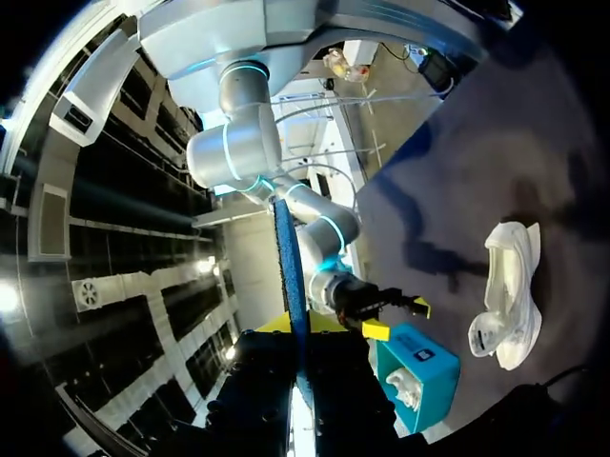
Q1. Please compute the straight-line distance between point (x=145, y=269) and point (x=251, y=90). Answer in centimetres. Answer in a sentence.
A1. The direct distance between point (x=145, y=269) and point (x=251, y=90) works out to 508.9 centimetres.

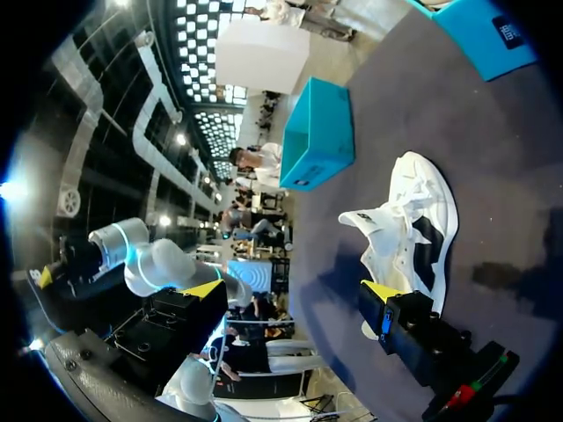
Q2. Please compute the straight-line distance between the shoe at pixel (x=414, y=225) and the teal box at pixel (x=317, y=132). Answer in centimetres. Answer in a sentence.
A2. The direct distance between the shoe at pixel (x=414, y=225) and the teal box at pixel (x=317, y=132) works out to 35.9 centimetres.

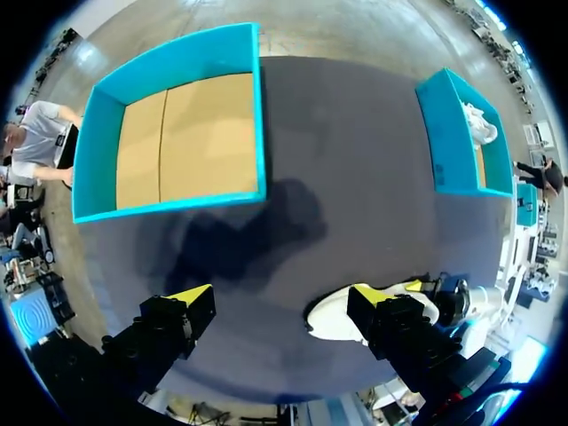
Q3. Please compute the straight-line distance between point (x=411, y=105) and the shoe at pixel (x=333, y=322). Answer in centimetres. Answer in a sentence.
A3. The direct distance between point (x=411, y=105) and the shoe at pixel (x=333, y=322) works out to 53.6 centimetres.

